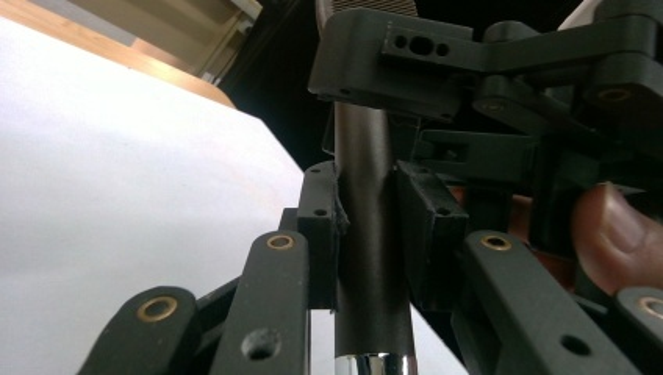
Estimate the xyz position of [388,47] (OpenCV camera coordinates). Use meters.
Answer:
(0.012, -0.030, 0.073)

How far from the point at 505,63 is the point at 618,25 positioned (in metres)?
0.027

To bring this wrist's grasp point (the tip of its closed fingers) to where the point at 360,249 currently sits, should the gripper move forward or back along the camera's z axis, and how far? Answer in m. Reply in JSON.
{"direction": "back", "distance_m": 0.025}

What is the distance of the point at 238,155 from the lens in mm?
348

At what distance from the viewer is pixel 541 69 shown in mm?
63

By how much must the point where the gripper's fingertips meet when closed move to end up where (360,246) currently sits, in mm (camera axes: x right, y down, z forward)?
(-3, 13, -25)

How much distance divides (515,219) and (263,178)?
25.2 cm

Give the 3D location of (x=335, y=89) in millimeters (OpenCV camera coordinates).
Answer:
(1, -22, 77)

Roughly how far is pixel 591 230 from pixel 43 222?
0.213m

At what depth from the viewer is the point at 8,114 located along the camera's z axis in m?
0.180

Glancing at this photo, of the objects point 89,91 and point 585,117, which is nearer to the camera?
point 585,117

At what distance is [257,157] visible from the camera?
37.8cm

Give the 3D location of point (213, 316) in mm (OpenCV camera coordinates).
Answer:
(-23, 25, 66)

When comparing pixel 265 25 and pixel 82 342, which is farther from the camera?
pixel 265 25

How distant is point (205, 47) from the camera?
5.166 ft

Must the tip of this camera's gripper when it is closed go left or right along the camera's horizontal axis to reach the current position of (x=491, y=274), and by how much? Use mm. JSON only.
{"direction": "right", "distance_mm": 19}

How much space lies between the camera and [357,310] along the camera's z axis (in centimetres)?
7.8

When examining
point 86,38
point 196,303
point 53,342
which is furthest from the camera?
point 86,38

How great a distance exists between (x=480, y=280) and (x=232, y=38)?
5.680 feet

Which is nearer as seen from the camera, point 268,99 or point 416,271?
point 416,271

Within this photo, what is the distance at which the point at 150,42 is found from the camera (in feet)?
4.785

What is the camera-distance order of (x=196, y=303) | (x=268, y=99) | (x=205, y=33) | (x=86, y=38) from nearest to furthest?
(x=196, y=303), (x=86, y=38), (x=268, y=99), (x=205, y=33)

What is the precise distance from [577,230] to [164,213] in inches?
8.23

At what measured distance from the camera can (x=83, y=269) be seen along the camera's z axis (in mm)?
148

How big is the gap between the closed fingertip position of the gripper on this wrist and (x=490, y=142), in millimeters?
60

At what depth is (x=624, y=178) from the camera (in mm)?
100

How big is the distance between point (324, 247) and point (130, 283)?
0.419 feet
